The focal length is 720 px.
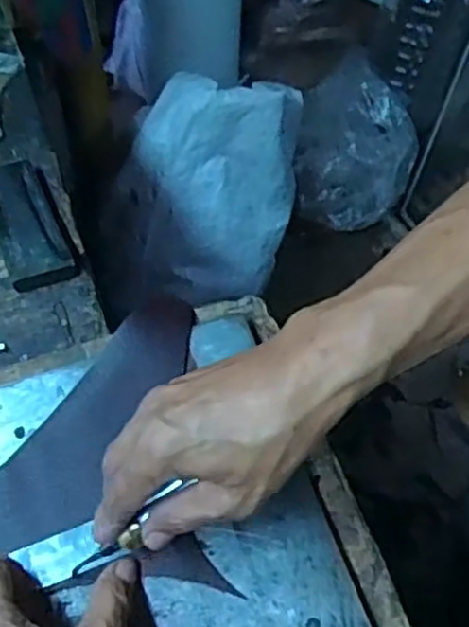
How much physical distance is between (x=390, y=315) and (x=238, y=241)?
35.55 inches

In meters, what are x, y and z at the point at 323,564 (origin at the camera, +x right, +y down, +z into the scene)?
(0.049, 0.137, 0.391)

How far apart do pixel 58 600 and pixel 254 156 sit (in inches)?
33.94

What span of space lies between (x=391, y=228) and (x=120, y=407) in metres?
1.379

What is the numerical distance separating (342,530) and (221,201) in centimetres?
81.3

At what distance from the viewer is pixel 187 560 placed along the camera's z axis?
0.397m

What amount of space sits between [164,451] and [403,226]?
1499 mm

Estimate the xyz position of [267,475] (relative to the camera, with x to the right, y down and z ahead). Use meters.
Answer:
(0.015, 0.074, 0.330)

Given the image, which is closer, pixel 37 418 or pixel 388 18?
pixel 37 418

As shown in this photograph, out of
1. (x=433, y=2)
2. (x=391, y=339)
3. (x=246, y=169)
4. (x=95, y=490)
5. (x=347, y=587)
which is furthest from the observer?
(x=433, y=2)

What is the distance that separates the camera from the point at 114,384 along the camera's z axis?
46.1 cm

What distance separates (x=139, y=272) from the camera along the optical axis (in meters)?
1.234

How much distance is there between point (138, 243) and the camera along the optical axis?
120.4 cm

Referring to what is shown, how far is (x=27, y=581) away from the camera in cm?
39.5

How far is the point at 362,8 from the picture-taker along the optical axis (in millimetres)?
1765

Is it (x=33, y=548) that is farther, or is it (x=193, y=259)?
(x=193, y=259)

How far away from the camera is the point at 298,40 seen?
6.014 ft

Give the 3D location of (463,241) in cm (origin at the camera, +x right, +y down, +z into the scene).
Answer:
(10.5, -3.3, 33.6)

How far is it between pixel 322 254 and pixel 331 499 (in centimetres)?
141.4

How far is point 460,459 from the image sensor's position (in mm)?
1447

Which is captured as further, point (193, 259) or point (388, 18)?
point (388, 18)

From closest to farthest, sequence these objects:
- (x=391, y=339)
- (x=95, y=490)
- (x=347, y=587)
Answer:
(x=391, y=339)
(x=347, y=587)
(x=95, y=490)

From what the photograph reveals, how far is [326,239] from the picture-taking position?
1779 mm
